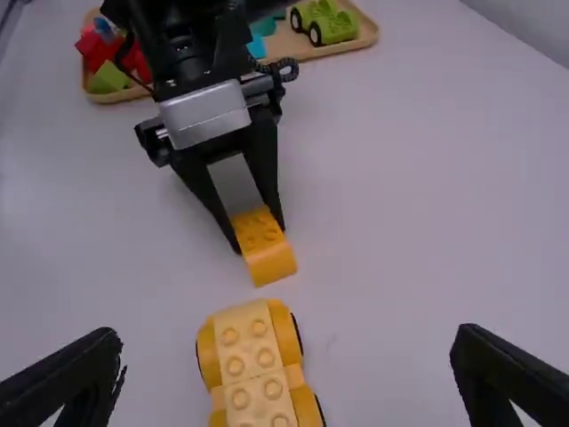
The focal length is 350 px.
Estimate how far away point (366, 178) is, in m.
0.31
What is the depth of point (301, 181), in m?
0.31
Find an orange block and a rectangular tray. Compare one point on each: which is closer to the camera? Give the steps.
Orange block: at (265, 246), depth ~ 24.1 cm
Rectangular tray: at (285, 44), depth ~ 45.6 cm
Compare the depths: 24.1 < 45.6
Answer: orange block
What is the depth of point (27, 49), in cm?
48.7
